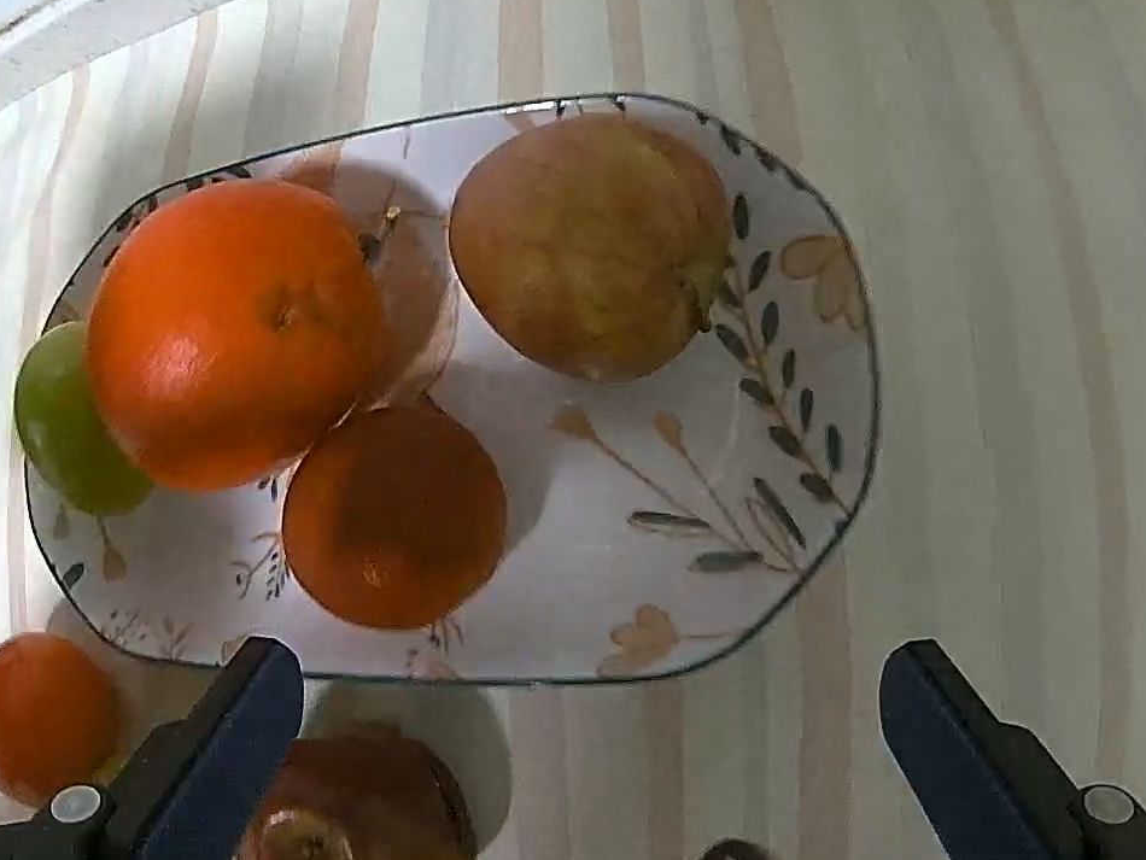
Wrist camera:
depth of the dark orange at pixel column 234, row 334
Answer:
0.155 m
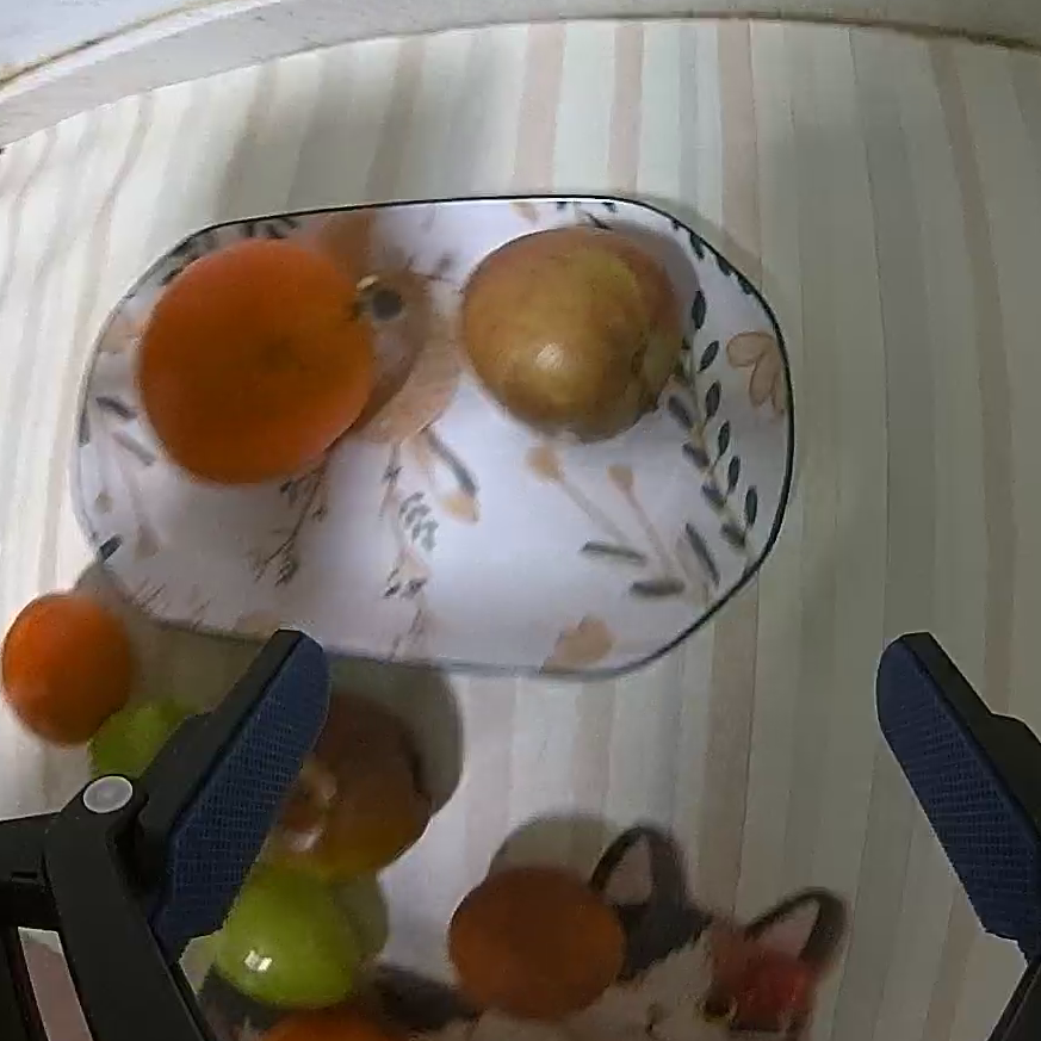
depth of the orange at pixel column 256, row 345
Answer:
0.195 m
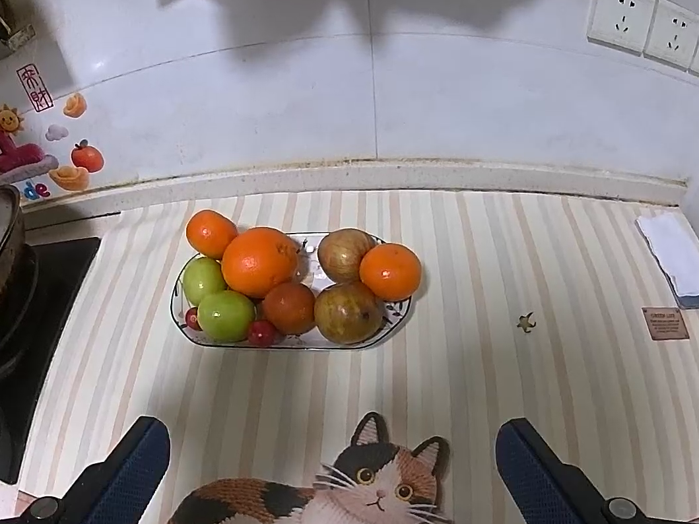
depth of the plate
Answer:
0.433 m
